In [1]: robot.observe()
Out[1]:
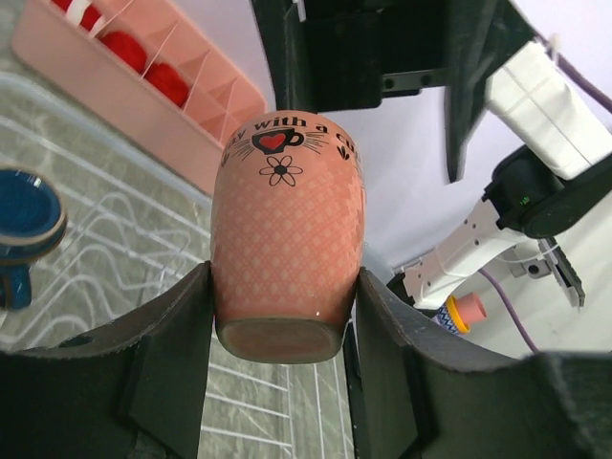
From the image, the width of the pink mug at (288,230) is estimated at 0.06 meters.
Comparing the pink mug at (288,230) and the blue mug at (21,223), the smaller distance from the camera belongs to the pink mug.
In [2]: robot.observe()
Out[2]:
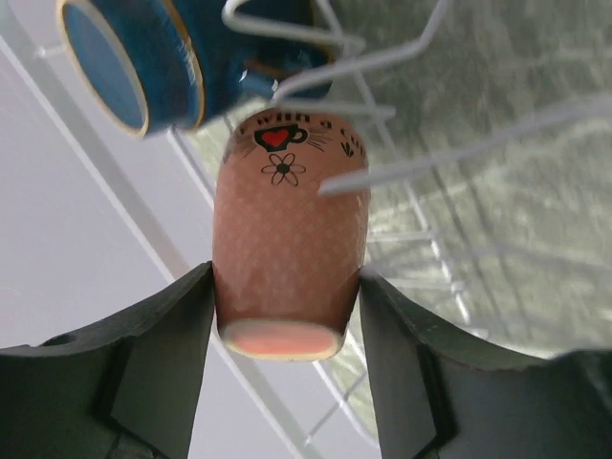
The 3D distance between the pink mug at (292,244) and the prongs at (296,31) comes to 0.09 meters.
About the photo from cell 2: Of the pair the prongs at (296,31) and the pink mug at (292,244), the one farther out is the prongs.
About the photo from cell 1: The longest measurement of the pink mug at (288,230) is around 0.10 meters.
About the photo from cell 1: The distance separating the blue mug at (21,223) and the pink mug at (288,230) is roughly 0.19 meters.
